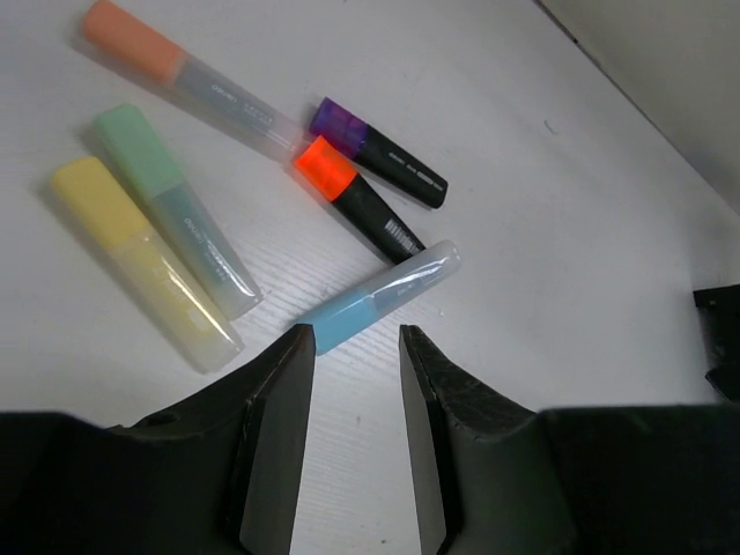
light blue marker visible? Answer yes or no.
yes
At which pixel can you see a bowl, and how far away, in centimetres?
I can't answer that: there isn't a bowl in the photo.
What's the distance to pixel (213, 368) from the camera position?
22.8 centimeters
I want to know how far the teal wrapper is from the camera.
I can't tell, because I don't see any teal wrapper.
